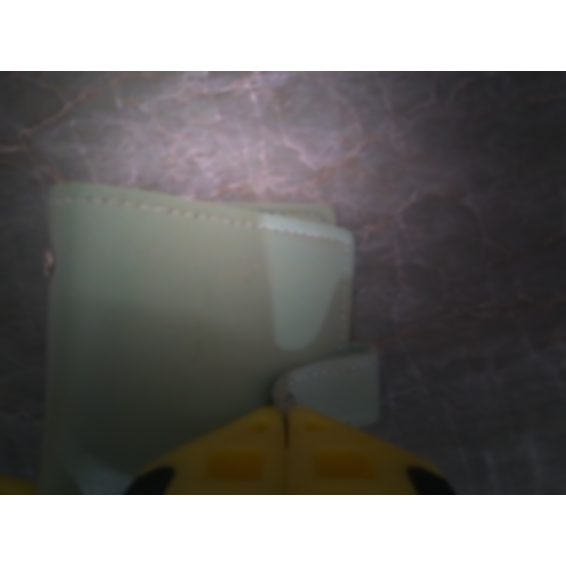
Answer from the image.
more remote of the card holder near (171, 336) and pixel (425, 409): pixel (425, 409)
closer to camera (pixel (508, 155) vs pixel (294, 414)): pixel (294, 414)
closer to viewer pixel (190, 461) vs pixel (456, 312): pixel (190, 461)
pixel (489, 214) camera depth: 0.11 m
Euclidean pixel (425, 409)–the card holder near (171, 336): 0.08 m
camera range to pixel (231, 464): 0.07 m
